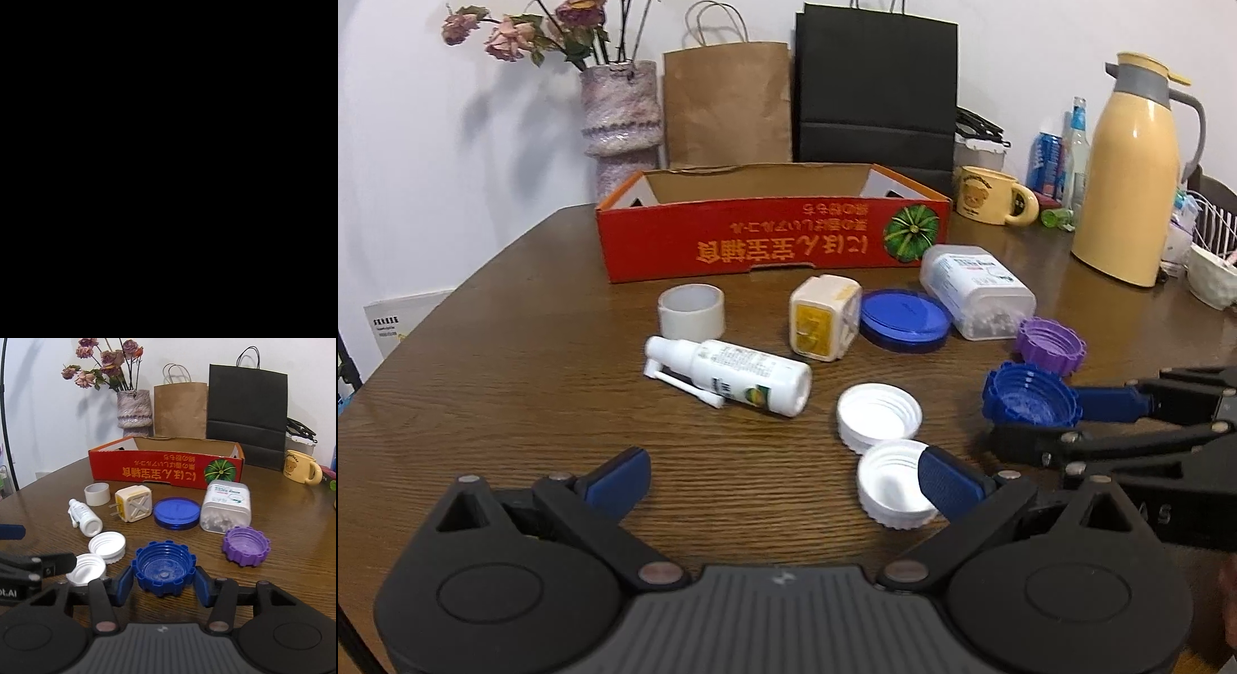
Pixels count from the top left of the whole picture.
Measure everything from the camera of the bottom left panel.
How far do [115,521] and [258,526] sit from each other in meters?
0.209

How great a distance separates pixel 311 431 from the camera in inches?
19.08

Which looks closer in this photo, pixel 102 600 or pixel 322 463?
pixel 102 600

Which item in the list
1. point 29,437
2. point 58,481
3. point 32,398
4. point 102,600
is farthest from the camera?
point 29,437

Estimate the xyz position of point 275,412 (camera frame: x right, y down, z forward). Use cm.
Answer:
(32.3, -29.3, 46.8)

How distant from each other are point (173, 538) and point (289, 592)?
15.1 cm

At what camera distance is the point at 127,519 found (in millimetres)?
260

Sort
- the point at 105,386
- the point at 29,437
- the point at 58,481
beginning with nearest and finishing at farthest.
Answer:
the point at 58,481, the point at 105,386, the point at 29,437

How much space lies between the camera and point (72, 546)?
0.719 ft

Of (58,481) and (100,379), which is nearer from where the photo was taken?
(58,481)

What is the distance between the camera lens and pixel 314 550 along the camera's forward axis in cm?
20.6

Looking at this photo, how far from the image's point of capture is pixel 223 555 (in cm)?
20.6

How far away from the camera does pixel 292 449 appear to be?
19.78 inches

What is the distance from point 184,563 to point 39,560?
0.362 feet

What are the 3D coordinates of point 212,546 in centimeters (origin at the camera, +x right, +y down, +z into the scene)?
(5.3, 4.7, 22.1)

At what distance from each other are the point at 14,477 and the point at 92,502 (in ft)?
2.510

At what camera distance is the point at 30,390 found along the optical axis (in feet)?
2.806

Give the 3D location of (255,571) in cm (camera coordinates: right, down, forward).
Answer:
(9.4, 6.8, 18.2)

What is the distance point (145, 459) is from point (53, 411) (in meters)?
0.927

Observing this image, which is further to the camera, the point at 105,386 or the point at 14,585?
the point at 105,386

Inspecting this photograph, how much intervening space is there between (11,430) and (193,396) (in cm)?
144.8

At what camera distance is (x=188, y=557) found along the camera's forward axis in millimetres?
145

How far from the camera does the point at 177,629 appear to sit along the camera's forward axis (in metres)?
0.052
